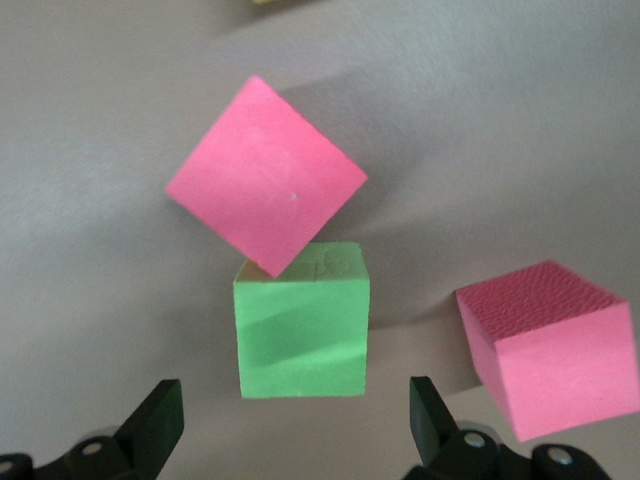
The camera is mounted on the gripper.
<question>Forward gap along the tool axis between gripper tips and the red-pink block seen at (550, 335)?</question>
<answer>0.010 m</answer>
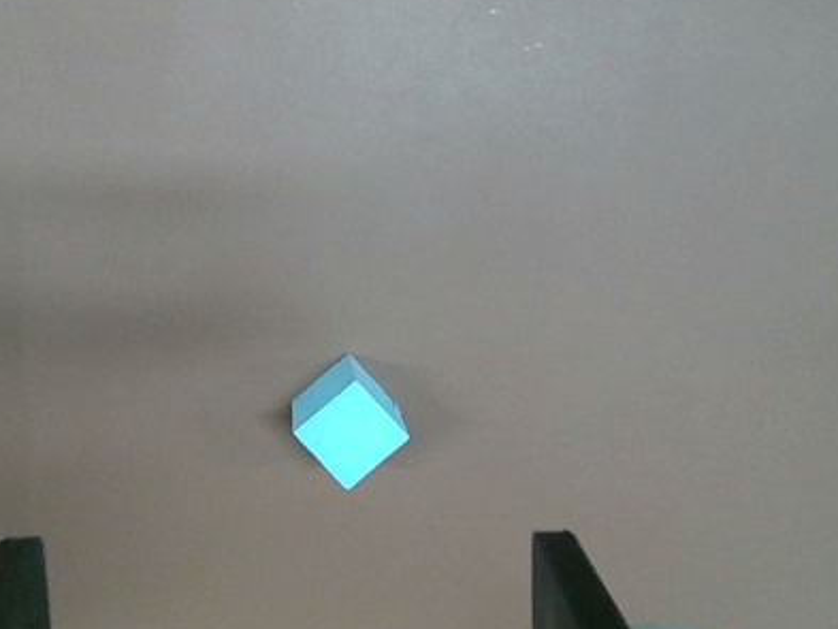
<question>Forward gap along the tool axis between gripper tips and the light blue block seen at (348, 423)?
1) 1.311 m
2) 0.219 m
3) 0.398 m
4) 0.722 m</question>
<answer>3</answer>
